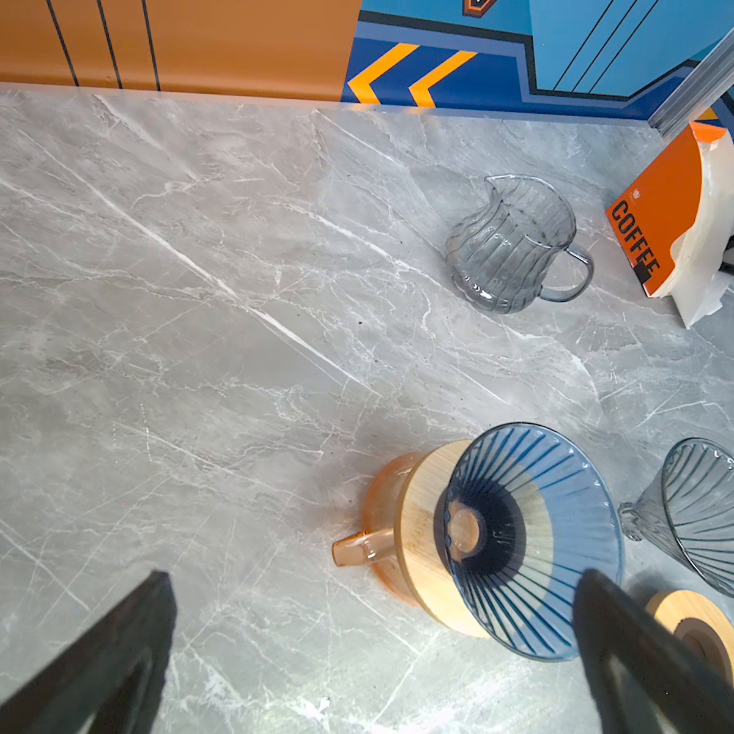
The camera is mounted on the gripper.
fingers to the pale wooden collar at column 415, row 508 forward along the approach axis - 109 millimeters
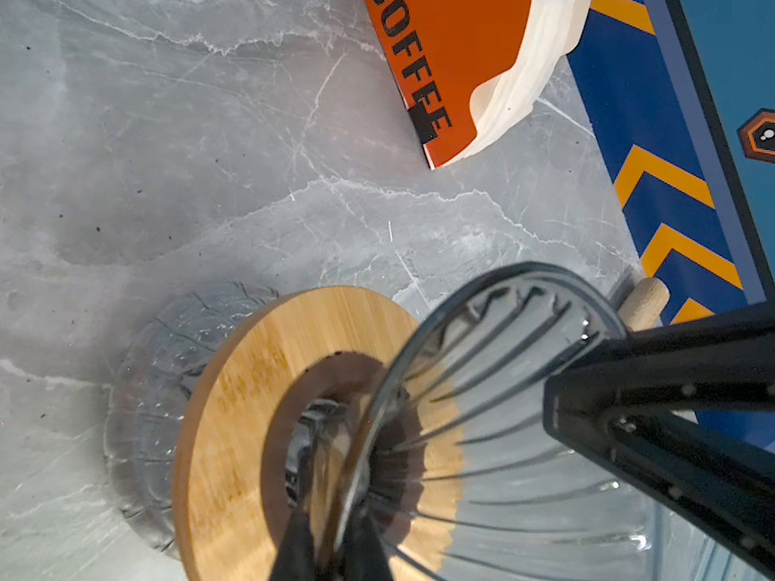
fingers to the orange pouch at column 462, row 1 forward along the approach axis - 247 millimeters
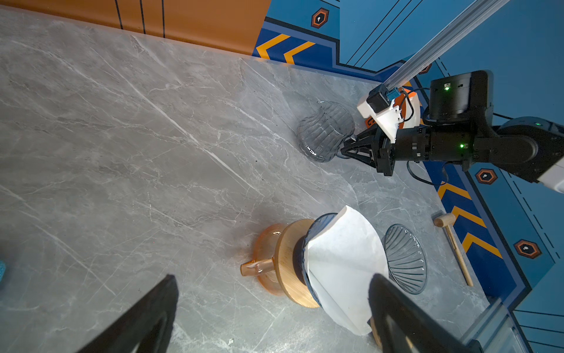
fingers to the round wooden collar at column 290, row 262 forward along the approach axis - 108 millimeters
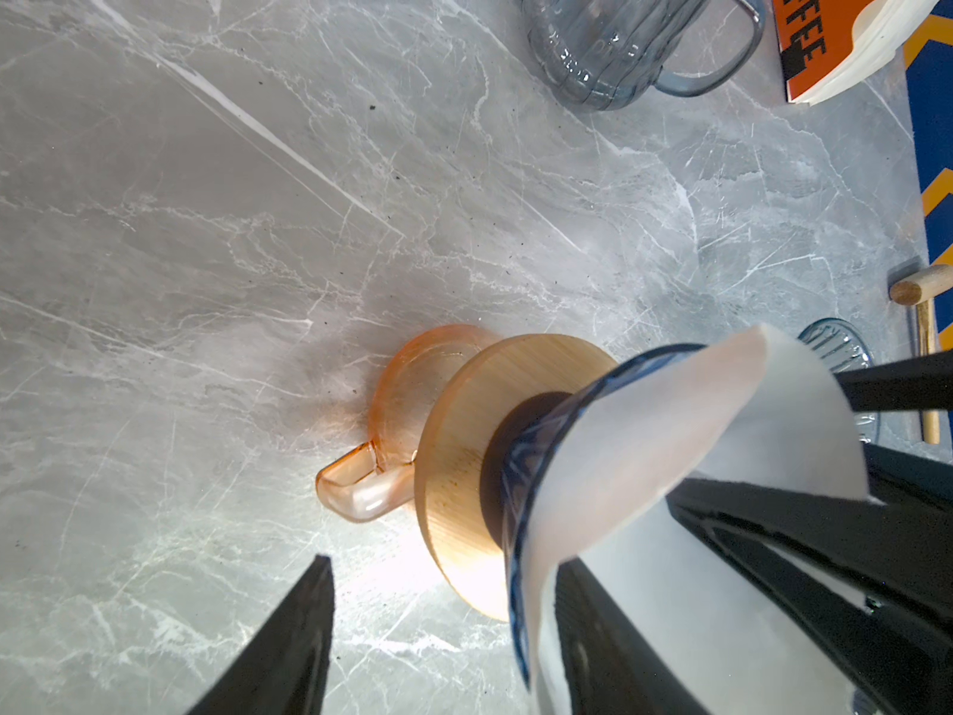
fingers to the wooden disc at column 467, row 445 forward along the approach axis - 45 millimeters
